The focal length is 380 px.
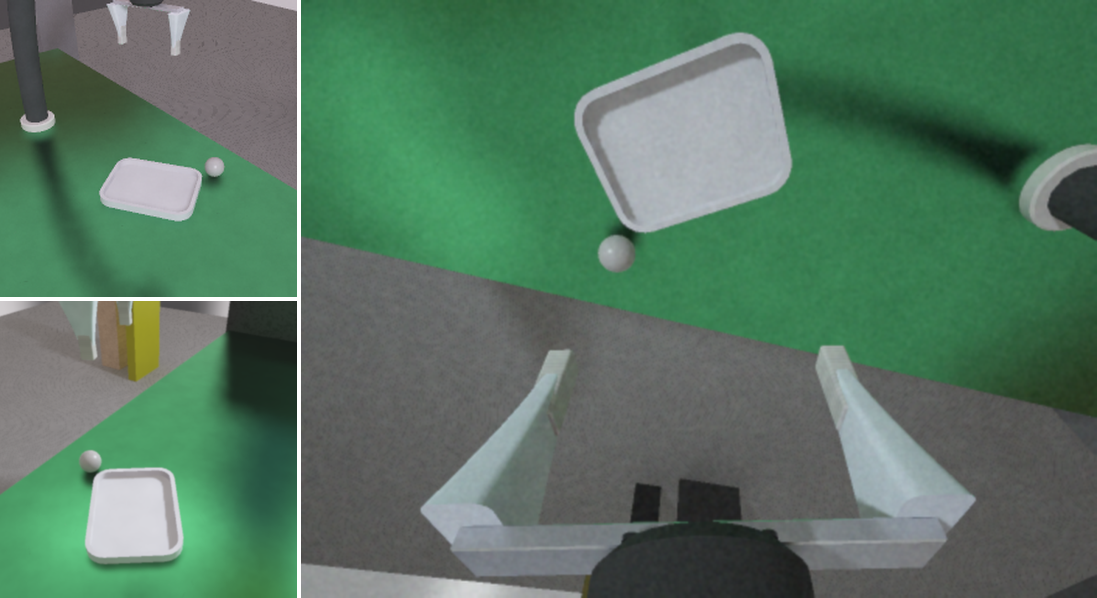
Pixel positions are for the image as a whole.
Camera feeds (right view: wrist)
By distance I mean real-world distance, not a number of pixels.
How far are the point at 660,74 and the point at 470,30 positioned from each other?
17.3 cm

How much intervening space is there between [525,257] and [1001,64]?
1.766 ft

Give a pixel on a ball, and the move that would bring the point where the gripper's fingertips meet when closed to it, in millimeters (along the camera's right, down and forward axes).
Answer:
(617, 252), offset (-90, -77, 268)

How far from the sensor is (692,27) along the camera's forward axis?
1.123 feet

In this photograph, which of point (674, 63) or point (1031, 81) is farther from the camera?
point (1031, 81)

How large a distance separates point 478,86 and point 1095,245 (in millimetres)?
712

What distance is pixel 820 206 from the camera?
439mm

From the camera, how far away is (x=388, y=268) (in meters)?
1.594

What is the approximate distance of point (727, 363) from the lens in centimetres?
191.0

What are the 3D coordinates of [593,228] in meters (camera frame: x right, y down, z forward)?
(-0.126, -0.084, 0.456)

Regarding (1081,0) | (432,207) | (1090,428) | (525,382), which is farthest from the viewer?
(525,382)

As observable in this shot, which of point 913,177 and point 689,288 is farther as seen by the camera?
point 689,288

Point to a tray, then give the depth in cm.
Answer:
(689, 134), 39.2 cm

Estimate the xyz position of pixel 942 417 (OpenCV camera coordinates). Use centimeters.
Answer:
(136.2, 66.6, 215.4)

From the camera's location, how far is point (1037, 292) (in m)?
0.508

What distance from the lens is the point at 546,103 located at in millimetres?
378

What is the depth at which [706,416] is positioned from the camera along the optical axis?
2.150 meters

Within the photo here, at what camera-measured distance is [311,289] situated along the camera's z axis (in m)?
1.658

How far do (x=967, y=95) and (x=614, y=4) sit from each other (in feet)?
1.119
